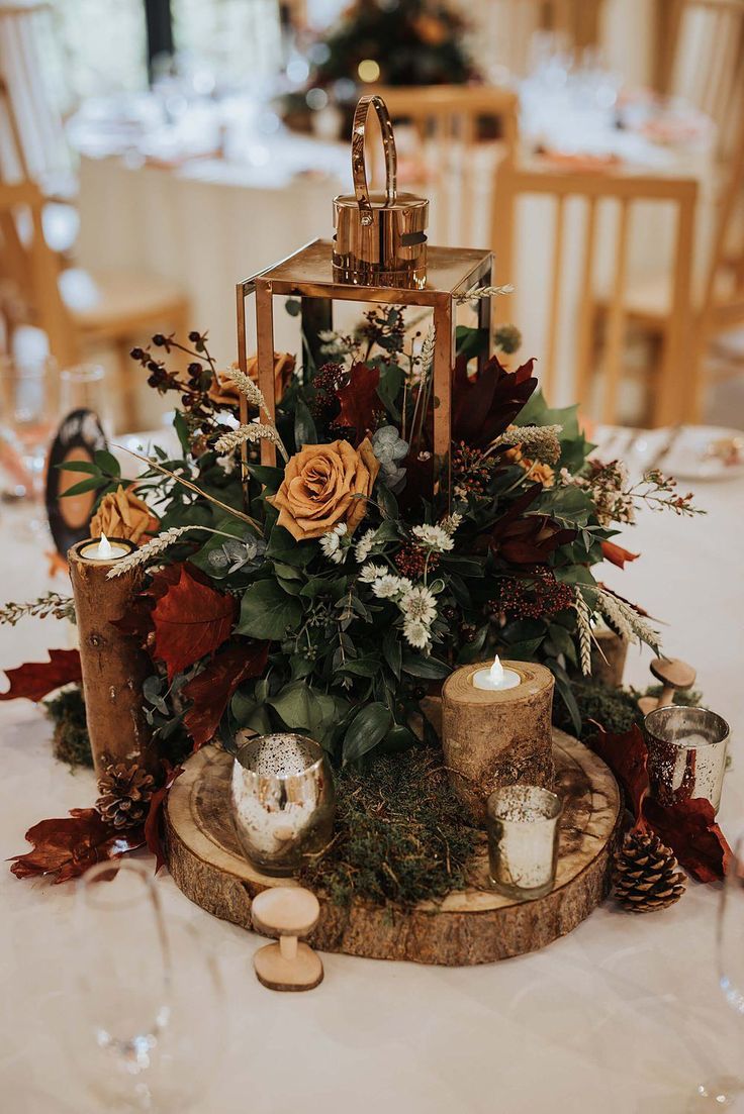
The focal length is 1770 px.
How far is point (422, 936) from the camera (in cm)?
117.0
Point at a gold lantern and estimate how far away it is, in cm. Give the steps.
Position in the image: (373, 278)
Endpoints: (373, 94), (437, 491)
Apparent size = sqrt((437 - 373)^2 + (491 - 94)^2) = 402 px
Real size ≈ 29.0 cm
Depth = focal length * real size / apparent size = 1770 * 29.0 / 402 = 127.7 cm
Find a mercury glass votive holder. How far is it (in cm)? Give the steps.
Position in the image: (282, 801)
Endpoints: (281, 732), (283, 876)
Apparent size = sqrt((283 - 281)^2 + (876 - 732)^2) = 144 px
Real size ≈ 9.6 cm
Depth = focal length * real size / apparent size = 1770 * 9.6 / 144 = 118.0 cm
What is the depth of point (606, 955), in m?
1.183
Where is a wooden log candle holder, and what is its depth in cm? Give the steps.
Position in the image: (109, 656)
Endpoints: (96, 538), (122, 761)
Apparent size = sqrt((122 - 96)^2 + (761 - 538)^2) = 225 px
Real size ≈ 16.5 cm
Depth = focal length * real size / apparent size = 1770 * 16.5 / 225 = 129.8 cm
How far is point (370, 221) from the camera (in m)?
1.273
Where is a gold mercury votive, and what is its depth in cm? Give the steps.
Position in the image: (524, 840)
Endpoints: (524, 786), (524, 898)
Apparent size = 898 - 786 = 112 px
Real size ≈ 7.4 cm
Depth = focal length * real size / apparent size = 1770 * 7.4 / 112 = 116.9 cm
